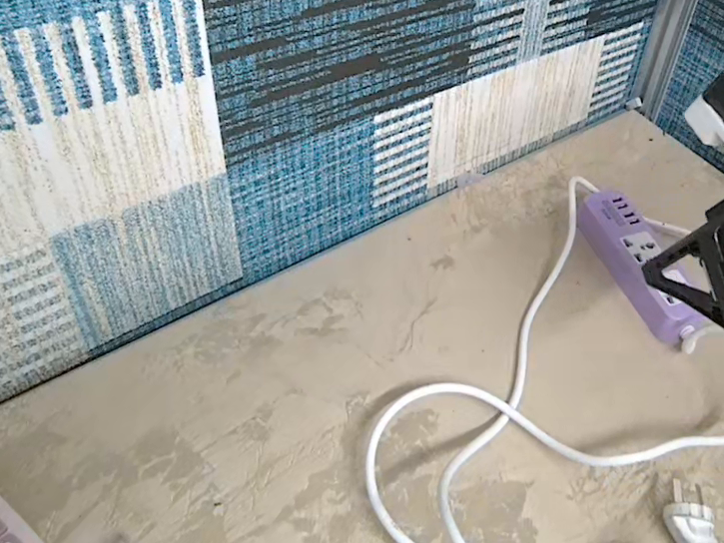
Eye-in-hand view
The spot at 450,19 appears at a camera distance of 58.2 cm.
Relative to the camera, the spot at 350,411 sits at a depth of 53.2 cm.
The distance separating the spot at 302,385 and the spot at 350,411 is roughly 4.3 cm.
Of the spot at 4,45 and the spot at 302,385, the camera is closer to the spot at 4,45.
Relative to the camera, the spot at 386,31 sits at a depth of 55.0 cm.
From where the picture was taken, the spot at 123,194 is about 49.8 cm away.
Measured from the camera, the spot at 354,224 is 66.5 cm away.
